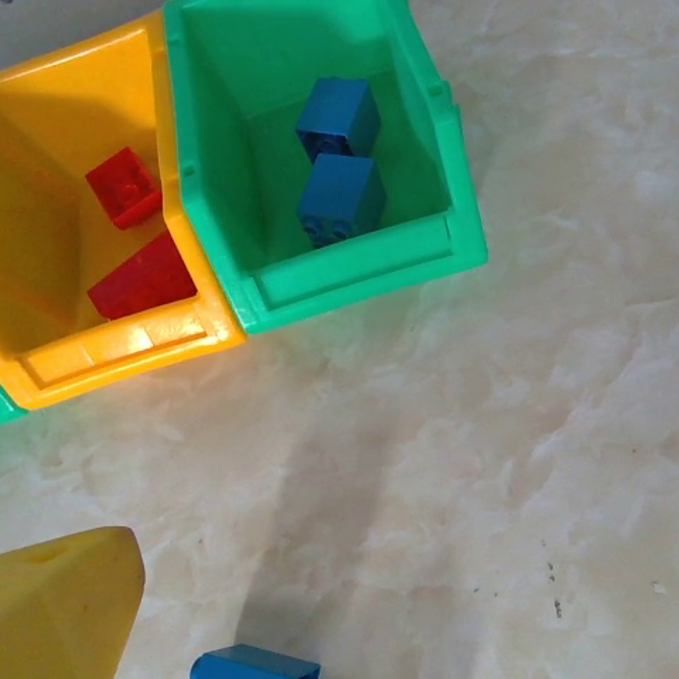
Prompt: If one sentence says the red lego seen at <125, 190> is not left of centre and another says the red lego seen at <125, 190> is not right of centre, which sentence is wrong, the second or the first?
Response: the first

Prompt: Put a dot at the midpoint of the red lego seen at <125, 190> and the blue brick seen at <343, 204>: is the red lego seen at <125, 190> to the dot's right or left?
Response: left

